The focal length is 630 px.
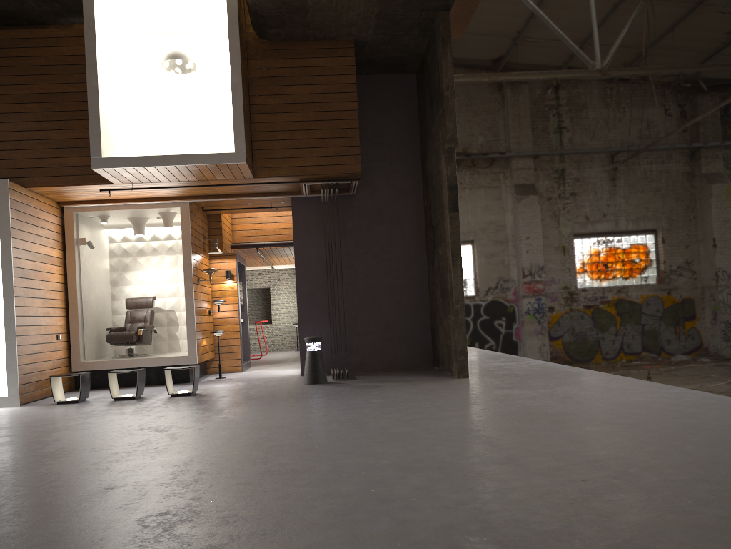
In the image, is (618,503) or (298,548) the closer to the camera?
(298,548)

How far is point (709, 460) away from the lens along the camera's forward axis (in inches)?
144

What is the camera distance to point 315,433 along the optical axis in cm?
526

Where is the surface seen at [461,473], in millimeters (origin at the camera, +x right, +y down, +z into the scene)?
(561, 977, 3695)

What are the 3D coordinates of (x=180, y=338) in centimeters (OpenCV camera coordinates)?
(-353, 62, 1206)

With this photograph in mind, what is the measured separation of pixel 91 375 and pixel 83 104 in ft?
14.1

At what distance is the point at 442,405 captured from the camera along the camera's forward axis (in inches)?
252

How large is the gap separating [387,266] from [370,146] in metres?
2.09

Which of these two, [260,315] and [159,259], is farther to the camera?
[260,315]

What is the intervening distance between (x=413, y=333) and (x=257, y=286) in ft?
33.3

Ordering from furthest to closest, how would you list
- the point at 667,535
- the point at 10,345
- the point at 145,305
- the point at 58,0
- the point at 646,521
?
the point at 145,305
the point at 58,0
the point at 10,345
the point at 646,521
the point at 667,535

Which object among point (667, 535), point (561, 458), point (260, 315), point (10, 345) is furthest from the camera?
point (260, 315)

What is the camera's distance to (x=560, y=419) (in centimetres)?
526

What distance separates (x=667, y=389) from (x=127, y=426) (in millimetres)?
5541

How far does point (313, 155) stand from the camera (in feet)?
30.7

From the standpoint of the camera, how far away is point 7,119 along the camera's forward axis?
9.07m

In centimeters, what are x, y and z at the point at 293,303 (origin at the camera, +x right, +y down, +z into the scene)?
(-228, -9, 2007)

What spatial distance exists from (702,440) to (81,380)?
24.5ft

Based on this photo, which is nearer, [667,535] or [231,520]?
[667,535]

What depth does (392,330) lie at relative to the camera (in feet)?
35.5

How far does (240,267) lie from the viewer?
44.2ft

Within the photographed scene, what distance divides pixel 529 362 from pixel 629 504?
8.04 meters

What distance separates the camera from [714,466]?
3.53 m
